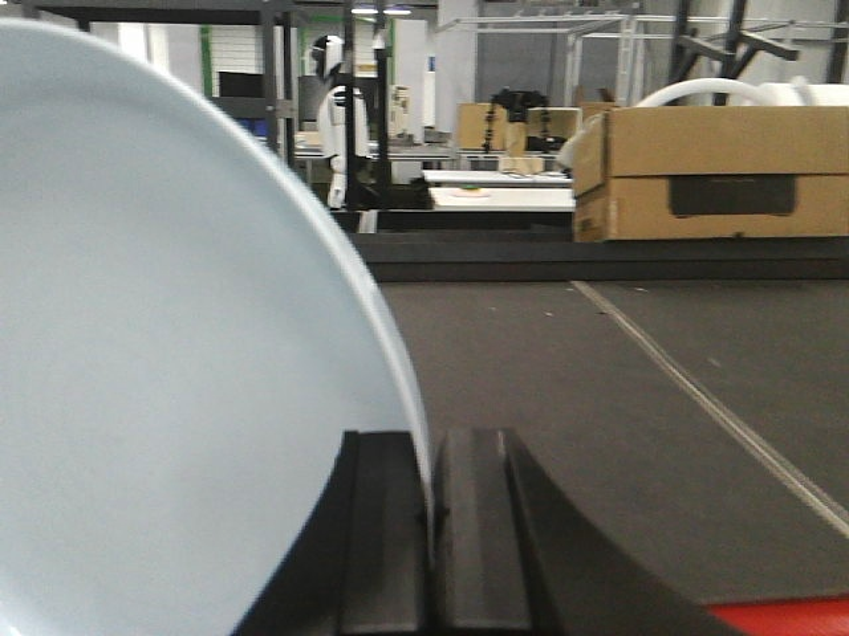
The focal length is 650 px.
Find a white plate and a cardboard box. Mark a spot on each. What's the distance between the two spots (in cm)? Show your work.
White plate: at (199, 334), depth ≈ 15.2 cm
Cardboard box: at (667, 171), depth ≈ 133.5 cm
Difference in the image plane ≈ 60.7 cm
Depth difference = 133.5 - 15.2 = 118.3 cm
Distance = √(difference in the image plane² + depth difference²) = √(60.7² + 118.3²) = 133.0 cm
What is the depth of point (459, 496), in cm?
9.0
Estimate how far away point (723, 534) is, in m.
0.56
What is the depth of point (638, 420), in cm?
75.8
